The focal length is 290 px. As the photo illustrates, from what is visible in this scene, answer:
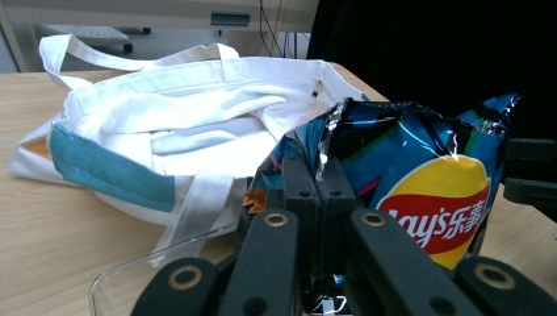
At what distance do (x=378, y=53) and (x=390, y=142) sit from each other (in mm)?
1520

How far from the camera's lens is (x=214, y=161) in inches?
13.30

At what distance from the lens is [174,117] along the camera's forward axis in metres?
0.34

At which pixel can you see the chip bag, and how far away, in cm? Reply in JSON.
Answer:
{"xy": [426, 163], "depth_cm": 11.0}

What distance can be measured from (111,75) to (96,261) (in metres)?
0.32

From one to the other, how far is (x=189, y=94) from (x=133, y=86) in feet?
0.22

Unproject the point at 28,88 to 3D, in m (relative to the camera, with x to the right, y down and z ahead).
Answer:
(-0.334, -0.092, 0.377)

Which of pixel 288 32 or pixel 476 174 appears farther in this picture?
pixel 288 32

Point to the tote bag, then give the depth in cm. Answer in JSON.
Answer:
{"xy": [171, 132], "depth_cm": 33.8}

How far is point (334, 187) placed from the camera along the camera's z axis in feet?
0.28

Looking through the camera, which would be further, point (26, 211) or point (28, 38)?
point (28, 38)

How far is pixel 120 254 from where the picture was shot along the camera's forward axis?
0.24 metres

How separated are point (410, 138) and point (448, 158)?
0.69 inches

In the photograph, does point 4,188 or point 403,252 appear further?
point 4,188

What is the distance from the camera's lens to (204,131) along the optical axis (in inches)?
14.03

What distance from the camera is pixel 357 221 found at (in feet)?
0.23

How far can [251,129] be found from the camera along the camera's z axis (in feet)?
1.27

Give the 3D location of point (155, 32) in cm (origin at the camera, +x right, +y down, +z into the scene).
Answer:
(-87.1, -88.9, 200.4)

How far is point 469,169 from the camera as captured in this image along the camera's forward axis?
0.11 metres
